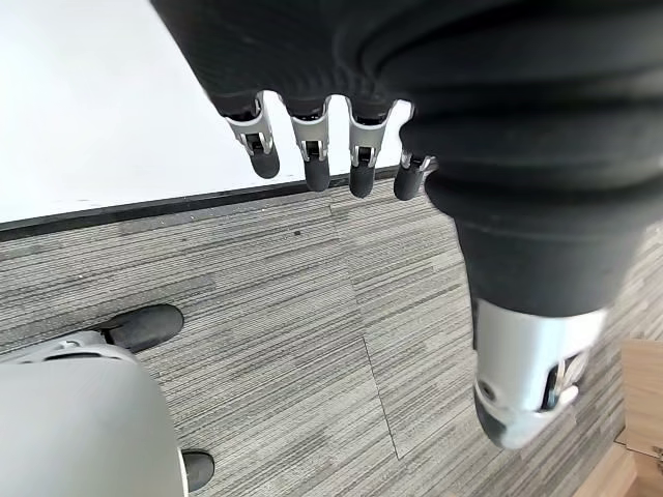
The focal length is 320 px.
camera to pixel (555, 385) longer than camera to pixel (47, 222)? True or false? false
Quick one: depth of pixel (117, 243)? 20.6 inches
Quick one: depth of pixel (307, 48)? 2.6 inches
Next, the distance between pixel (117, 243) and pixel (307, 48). 22.5 inches
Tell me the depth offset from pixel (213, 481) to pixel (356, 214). 7.6 inches
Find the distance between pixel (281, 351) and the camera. 25.0 inches
